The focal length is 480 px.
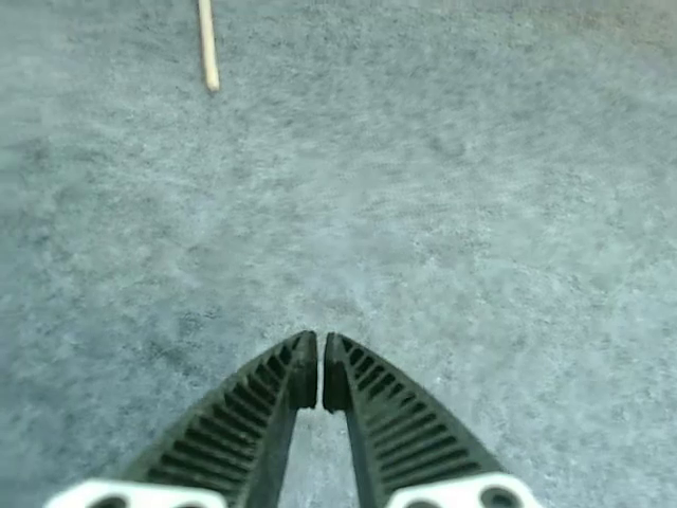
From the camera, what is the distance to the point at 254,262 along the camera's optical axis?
0.192m

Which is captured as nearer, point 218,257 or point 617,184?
point 218,257

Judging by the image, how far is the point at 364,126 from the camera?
9.57 inches

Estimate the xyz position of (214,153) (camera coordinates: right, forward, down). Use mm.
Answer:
(-61, 214, -45)

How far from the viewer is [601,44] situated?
329mm

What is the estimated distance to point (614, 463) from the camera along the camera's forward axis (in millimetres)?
188

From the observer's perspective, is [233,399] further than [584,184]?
No

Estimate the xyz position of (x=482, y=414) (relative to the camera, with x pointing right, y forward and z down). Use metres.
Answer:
(0.051, 0.184, 0.061)

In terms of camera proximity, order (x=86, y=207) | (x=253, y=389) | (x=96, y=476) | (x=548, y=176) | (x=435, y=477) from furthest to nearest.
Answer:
(x=548, y=176) → (x=86, y=207) → (x=96, y=476) → (x=253, y=389) → (x=435, y=477)

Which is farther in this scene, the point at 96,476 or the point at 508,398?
the point at 508,398

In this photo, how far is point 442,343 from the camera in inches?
7.65

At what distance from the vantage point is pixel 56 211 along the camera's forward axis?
0.184 metres

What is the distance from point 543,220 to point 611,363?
7.4 centimetres

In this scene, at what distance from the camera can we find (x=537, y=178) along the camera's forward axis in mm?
253

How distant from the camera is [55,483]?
0.144m

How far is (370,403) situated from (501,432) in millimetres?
106

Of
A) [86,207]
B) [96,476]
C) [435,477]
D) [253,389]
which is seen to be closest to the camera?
[435,477]

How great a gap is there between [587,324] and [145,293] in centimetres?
18.7

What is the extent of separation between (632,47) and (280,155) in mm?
277

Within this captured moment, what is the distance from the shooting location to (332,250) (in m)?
0.203

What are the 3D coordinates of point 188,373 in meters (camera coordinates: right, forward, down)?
(-0.056, 0.167, 0.041)

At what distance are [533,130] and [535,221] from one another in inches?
2.51

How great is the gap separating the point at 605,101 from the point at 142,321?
293 mm
